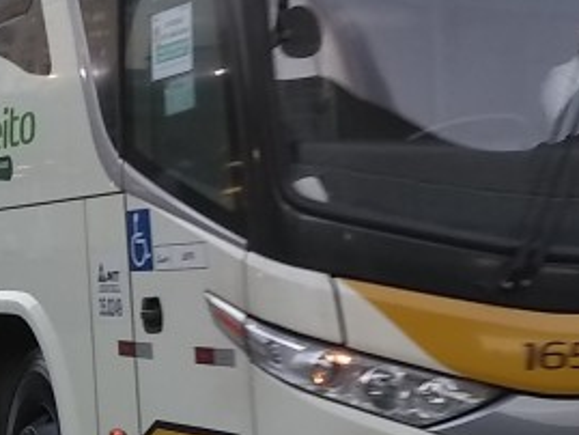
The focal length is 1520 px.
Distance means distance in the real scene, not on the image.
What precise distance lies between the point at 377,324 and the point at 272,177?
56 cm

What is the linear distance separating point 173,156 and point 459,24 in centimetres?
108

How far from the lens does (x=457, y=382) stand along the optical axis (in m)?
4.45

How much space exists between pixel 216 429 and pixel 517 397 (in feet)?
3.30

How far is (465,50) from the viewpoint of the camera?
15.7ft

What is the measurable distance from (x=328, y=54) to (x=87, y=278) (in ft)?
5.32

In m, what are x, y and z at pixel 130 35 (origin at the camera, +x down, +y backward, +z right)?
(-0.65, -5.46, -0.57)

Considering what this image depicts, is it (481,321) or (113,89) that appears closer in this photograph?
(481,321)

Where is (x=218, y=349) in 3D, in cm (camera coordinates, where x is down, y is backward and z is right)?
(42, -485, -22)

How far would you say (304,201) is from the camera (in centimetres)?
457

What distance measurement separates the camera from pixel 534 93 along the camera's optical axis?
4762 mm

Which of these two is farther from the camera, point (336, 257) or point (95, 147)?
point (95, 147)

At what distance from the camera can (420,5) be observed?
15.8 ft

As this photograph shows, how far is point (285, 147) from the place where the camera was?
15.2 ft

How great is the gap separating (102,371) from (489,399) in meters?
1.79

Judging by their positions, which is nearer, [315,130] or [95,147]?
[315,130]

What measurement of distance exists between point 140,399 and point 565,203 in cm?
170

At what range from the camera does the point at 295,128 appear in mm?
4642

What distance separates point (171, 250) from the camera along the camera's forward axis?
514 cm

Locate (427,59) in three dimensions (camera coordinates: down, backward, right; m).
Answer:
(-0.50, -4.76, 0.43)

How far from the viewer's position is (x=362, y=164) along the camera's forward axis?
15.1 ft
